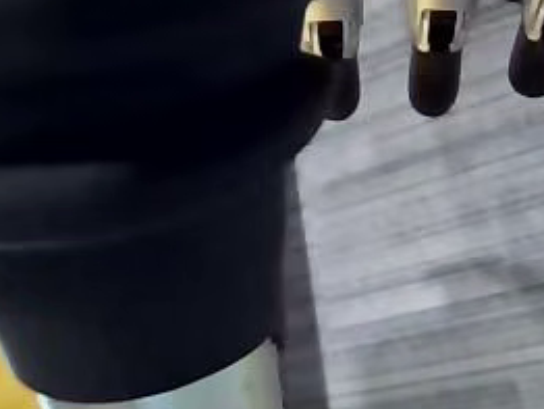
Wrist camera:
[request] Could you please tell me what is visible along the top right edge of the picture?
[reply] Those are robotic fingertips with dark, rounded ends and pale metallic-looking upper parts.
[request] What's the length of the vector from the grey floor near (522, 268) to the surface at (115, 13)? Reply in plain English.
[reply] They're about 56.2 centimeters apart.
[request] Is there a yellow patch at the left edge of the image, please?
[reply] Yes, near the bottom left corner.
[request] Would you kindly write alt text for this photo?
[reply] Close-up from a robot's wrist camera showing a large dark rounded object and mechanical fingers above a streaked grey surface.
